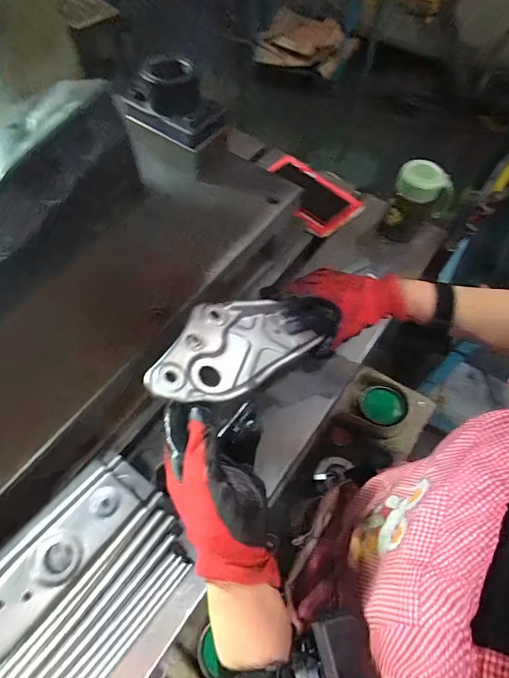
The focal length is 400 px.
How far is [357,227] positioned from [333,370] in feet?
0.950

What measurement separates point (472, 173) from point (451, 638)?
105.9cm

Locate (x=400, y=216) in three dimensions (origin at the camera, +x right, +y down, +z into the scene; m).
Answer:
(0.258, -0.216, 0.697)

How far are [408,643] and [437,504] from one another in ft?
0.275

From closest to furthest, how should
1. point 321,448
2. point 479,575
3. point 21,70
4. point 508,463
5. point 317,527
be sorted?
point 479,575, point 508,463, point 317,527, point 321,448, point 21,70

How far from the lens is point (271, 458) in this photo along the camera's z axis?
525mm

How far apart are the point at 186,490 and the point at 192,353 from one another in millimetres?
145

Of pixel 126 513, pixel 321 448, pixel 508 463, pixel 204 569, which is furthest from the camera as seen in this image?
pixel 321 448

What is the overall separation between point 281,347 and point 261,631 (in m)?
0.282

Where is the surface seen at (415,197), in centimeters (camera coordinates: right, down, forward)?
(25.9, -22.7, 63.5)

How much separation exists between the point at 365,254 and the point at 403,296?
267 mm

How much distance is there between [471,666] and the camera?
18.9cm

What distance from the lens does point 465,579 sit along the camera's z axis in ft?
0.707

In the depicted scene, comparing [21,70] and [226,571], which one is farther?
[21,70]

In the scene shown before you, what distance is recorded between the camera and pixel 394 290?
0.478 m

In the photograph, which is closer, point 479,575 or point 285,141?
point 479,575

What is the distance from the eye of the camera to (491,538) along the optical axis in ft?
0.734

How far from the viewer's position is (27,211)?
42.9cm

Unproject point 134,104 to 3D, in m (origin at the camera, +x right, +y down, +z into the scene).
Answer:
(-0.172, -0.334, 0.563)

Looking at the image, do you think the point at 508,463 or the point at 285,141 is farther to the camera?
the point at 285,141

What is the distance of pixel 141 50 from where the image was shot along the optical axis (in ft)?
2.288

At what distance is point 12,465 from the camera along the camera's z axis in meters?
0.442

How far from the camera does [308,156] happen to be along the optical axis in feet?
4.087
